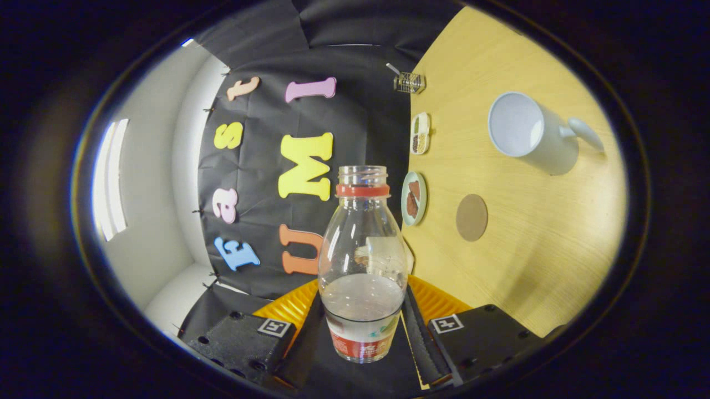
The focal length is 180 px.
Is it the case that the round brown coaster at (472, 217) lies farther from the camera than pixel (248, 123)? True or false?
false
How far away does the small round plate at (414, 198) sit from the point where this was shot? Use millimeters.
~579 millimeters
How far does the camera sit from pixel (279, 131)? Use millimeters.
~796 millimeters
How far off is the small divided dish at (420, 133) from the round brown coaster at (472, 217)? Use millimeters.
~392 millimeters
